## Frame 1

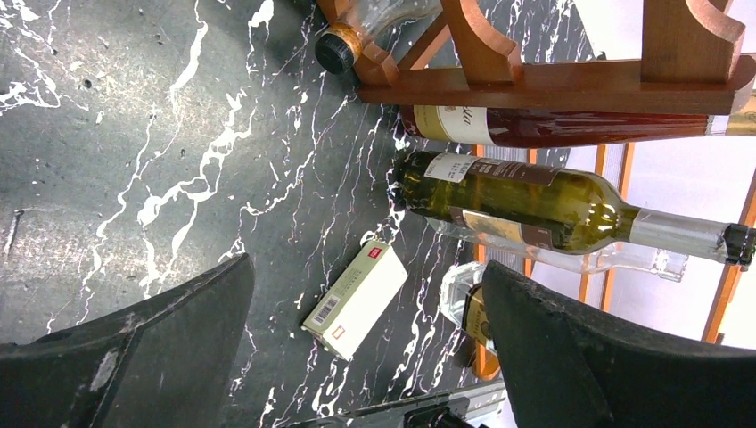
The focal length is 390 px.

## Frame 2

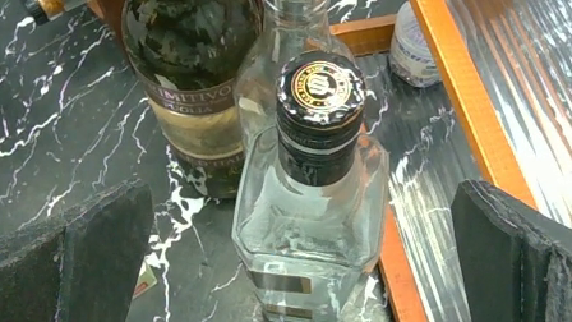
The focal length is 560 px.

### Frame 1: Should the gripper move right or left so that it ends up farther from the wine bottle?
left

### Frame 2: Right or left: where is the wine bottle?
left

